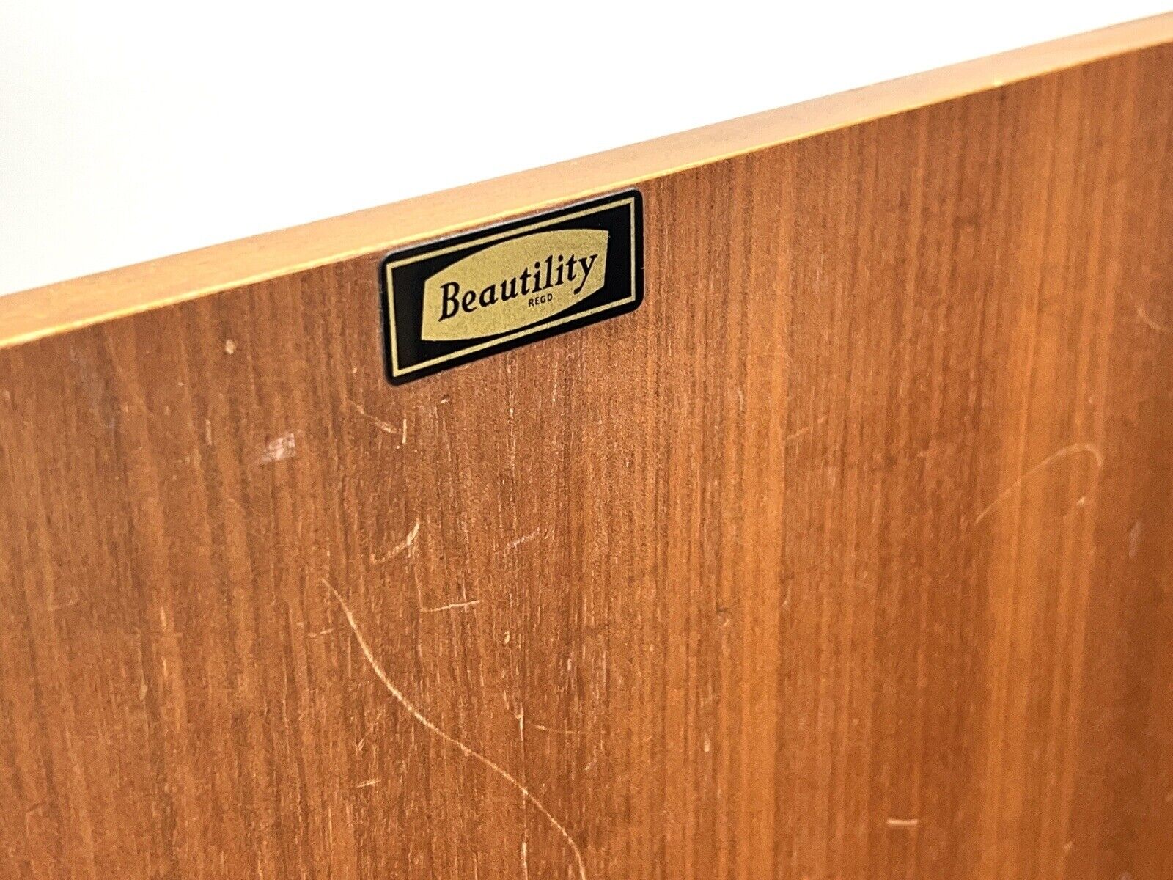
If you measured the black and gold label with a tape, what would you get along its longest side?
Options: 4.6 centimetres | 7.0 centimetres | 10.5 centimetres
=> 4.6 centimetres
How far does the camera sit from the black and gold label?
Options: 59.7 centimetres | 39.7 centimetres
=> 39.7 centimetres
